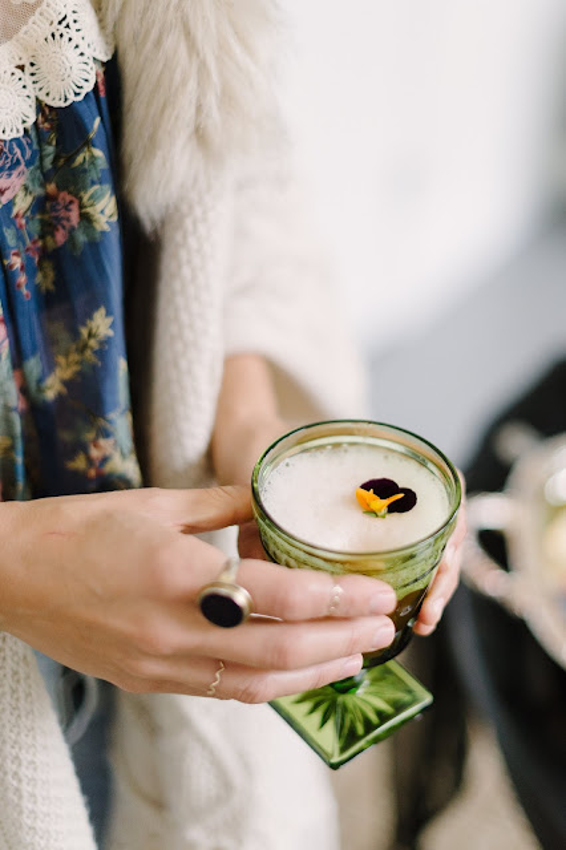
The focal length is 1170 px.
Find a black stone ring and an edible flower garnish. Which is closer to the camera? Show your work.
Black stone ring: at (225, 598), depth ≈ 41.8 cm
Edible flower garnish: at (384, 497), depth ≈ 46.2 cm
Depths: 41.8 < 46.2
Closer to the camera: black stone ring
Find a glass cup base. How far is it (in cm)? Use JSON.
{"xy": [355, 711], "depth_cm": 52.4}
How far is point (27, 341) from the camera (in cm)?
51.0
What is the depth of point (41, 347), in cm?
52.1
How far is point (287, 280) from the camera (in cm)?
64.4
